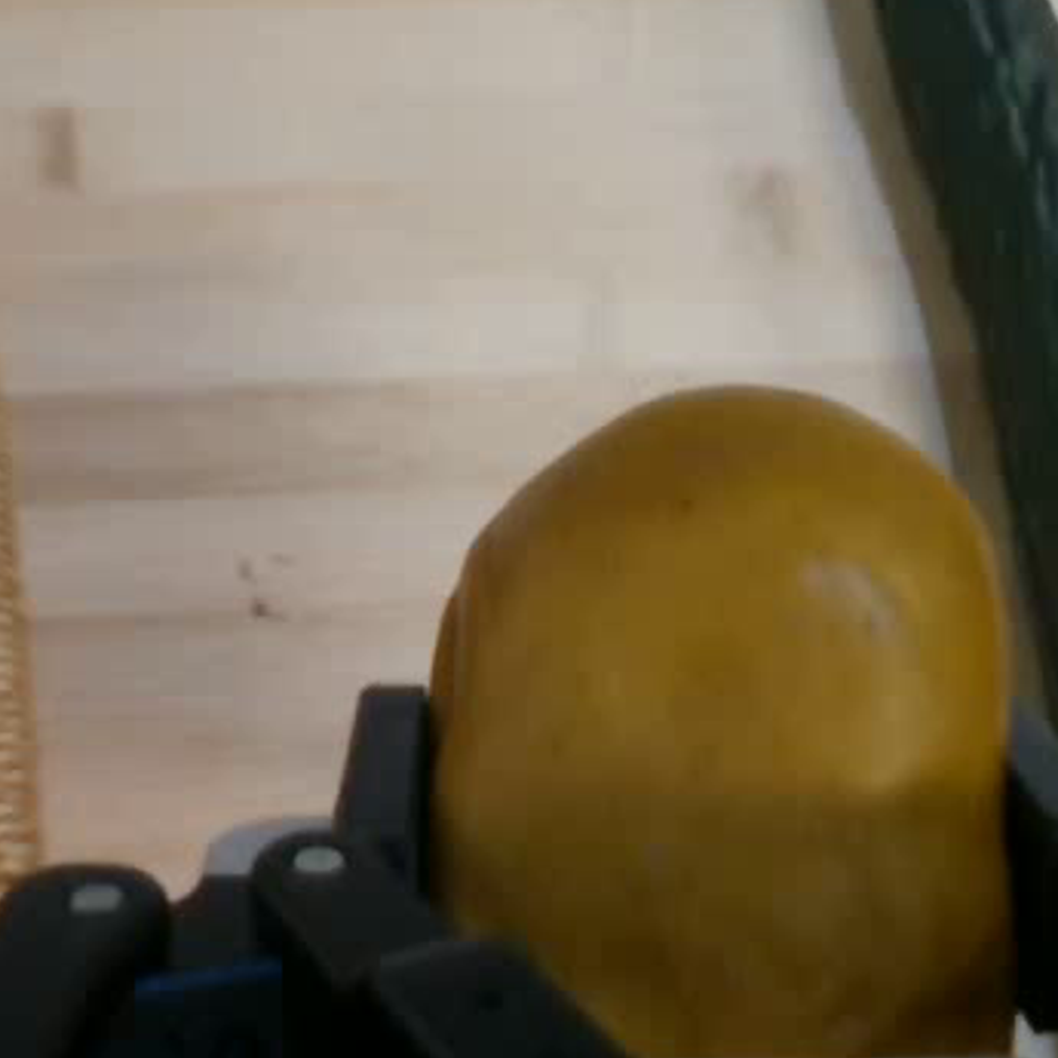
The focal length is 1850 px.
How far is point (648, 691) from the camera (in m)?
0.155
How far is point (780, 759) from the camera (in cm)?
15.1
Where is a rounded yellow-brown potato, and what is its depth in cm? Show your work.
Pixel: (722, 713)
Edges: (437, 725), (1007, 725)
Size in the image = 1007 - 437 = 570 px
Actual size: about 4.9 cm
Distance = focal length * actual size / size in the image = 1850 * 4.9 / 570 = 15.9 cm
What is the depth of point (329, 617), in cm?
36.0
